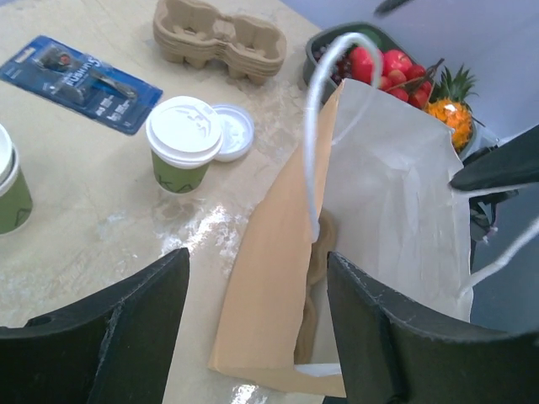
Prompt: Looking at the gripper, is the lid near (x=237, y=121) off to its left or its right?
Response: left

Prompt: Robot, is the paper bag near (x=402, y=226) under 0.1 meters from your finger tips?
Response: no

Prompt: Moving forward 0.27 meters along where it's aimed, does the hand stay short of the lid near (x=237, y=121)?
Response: yes

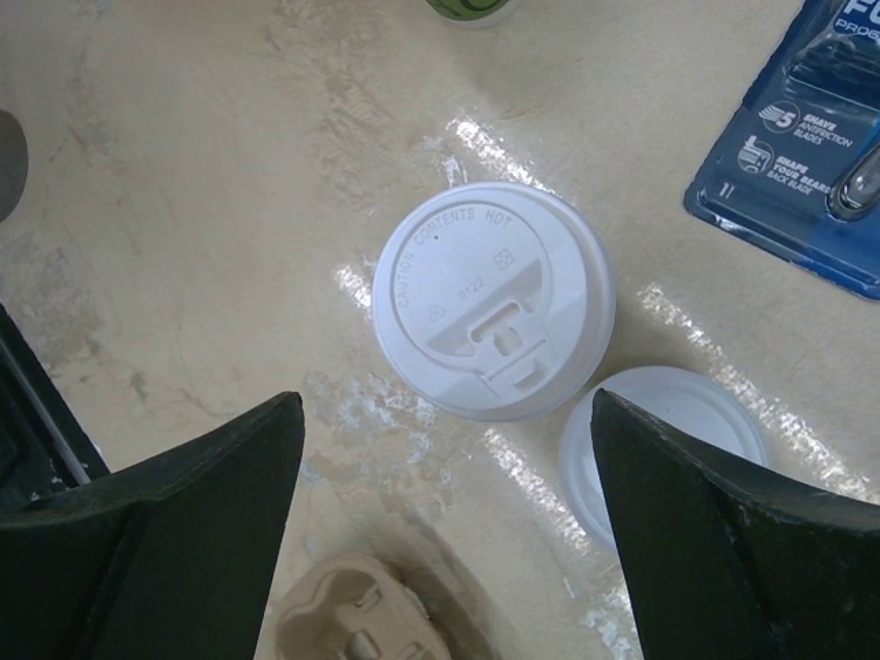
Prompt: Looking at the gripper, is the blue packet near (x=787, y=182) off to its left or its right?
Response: right

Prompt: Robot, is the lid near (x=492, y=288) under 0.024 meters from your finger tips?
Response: no

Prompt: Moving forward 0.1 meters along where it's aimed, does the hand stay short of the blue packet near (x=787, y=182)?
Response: yes

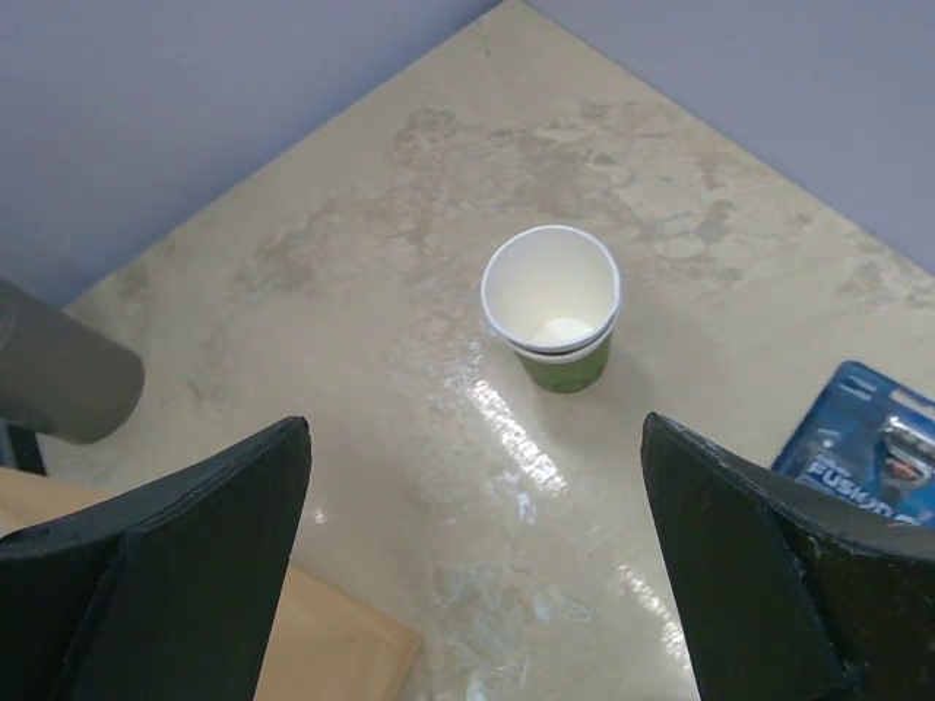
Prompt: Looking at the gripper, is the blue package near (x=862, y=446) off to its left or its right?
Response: right

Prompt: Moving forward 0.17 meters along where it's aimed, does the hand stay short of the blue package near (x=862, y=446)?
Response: no

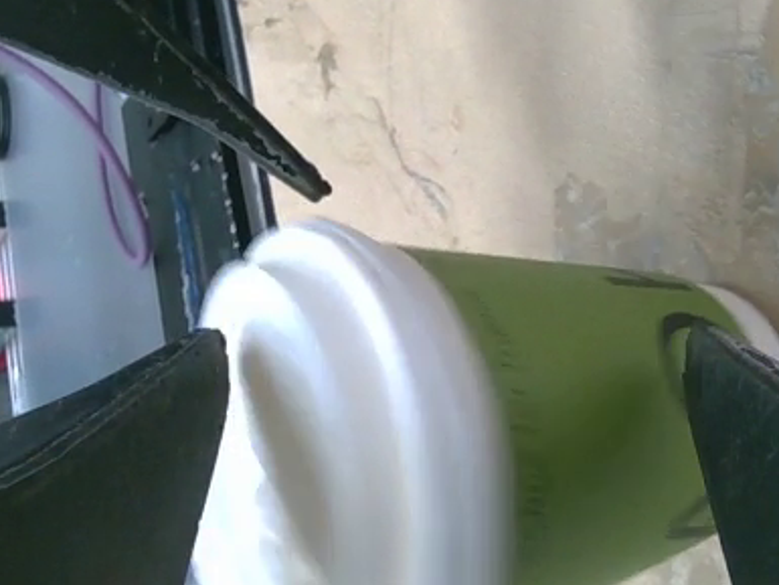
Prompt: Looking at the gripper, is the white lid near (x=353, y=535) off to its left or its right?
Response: left

